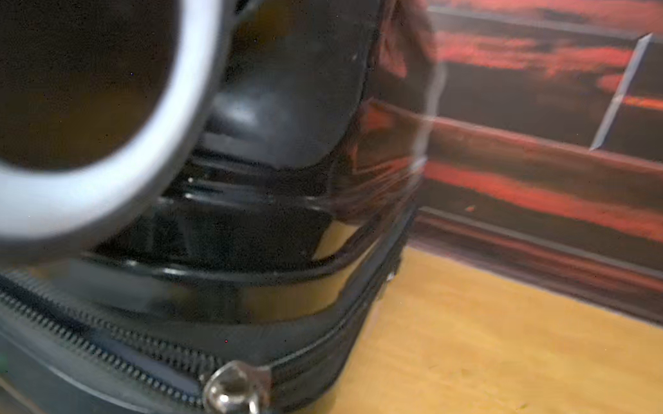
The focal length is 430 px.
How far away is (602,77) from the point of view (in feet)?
1.61

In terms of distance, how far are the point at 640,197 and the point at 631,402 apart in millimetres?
196

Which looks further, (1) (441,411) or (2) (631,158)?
(2) (631,158)

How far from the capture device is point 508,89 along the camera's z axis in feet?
1.70

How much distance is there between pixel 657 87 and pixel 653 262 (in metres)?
0.18

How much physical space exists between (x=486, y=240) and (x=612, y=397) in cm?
18.9

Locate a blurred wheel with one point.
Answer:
(17, 6)

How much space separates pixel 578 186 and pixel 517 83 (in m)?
0.12

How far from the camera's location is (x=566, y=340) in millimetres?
501

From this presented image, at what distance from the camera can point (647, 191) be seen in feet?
1.74

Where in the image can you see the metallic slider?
(235, 389)

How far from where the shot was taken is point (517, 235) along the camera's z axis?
0.57 meters

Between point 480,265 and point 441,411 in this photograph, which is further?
point 480,265

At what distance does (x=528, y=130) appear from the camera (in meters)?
0.53

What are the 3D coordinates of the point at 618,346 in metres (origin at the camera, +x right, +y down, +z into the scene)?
(0.274, 0.129, 0.515)

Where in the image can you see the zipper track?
(84, 332)

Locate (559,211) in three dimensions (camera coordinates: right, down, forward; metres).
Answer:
(0.242, 0.003, 0.556)

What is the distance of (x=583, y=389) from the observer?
0.45 meters

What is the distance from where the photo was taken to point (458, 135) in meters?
0.55

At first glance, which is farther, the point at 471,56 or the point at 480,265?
the point at 480,265
